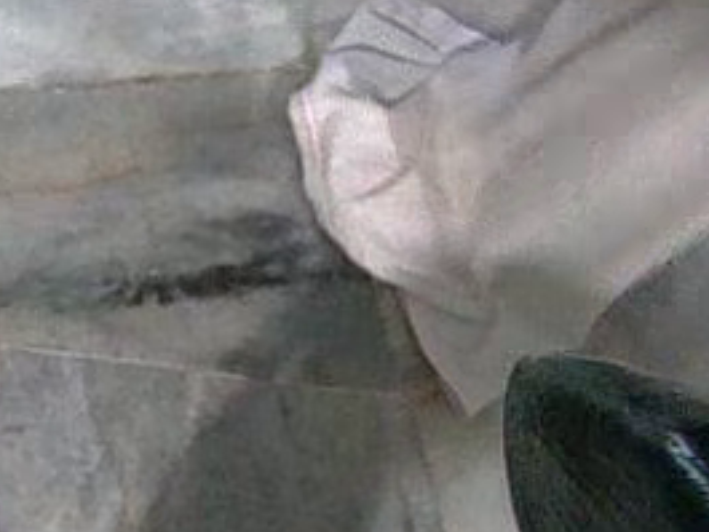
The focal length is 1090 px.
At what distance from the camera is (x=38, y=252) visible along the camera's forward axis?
0.708 meters

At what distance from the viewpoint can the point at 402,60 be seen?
813 millimetres

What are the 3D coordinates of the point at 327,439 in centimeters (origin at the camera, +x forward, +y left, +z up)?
(72.9, 2.0, -11.8)

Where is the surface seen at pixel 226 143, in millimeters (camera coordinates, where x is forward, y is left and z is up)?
(761, 93, 86)

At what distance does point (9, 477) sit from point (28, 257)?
0.485ft

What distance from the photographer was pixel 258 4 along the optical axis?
0.794 m

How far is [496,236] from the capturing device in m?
0.753

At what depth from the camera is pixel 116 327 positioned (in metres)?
0.709

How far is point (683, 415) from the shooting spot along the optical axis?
83 mm

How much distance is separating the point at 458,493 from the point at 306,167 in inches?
9.81

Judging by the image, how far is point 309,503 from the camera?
2.350 feet

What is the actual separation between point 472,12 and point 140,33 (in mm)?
250

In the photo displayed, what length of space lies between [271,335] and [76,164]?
18.0cm

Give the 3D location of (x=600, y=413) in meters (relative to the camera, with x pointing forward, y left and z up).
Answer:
(0.087, -0.019, -0.012)

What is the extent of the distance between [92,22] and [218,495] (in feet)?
1.135

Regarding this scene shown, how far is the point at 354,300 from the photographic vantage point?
75.7cm

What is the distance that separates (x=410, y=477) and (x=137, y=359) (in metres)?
0.201

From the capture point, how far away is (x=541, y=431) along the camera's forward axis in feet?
0.323
